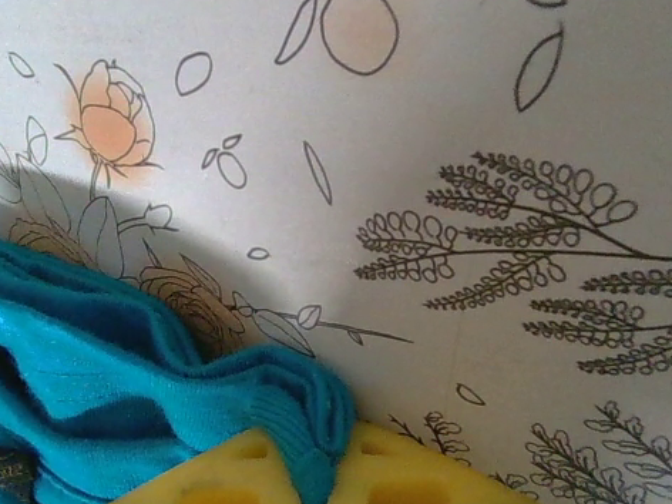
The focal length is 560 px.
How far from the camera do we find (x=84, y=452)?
0.105 metres

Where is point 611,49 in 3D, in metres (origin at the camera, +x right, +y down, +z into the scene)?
(0.023, -0.017, 0.048)

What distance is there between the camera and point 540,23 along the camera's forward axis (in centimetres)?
5.0

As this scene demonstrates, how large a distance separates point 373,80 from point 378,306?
3.1 cm

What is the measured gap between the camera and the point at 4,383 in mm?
114

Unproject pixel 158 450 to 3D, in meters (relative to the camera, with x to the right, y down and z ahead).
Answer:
(-0.032, 0.036, 0.098)

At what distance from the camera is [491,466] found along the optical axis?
8.1 cm

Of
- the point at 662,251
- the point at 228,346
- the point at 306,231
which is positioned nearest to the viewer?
the point at 662,251

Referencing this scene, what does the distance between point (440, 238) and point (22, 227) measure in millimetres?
97

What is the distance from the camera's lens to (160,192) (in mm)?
88

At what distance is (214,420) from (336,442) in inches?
0.83

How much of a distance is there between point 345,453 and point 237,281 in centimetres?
3.1

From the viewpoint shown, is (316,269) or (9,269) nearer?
(316,269)

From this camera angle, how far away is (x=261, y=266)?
0.085 m

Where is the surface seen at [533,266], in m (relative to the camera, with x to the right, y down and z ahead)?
(0.022, 0.002, 0.062)

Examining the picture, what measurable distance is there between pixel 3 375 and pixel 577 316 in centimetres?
11.3

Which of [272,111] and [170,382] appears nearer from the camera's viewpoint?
[272,111]

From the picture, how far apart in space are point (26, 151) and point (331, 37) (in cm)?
7.3

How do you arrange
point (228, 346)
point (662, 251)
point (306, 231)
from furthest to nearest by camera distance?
point (228, 346) > point (306, 231) > point (662, 251)

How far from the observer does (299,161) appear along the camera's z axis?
0.071 meters

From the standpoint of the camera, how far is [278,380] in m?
0.088

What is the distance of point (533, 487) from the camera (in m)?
0.079

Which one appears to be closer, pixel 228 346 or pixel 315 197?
pixel 315 197
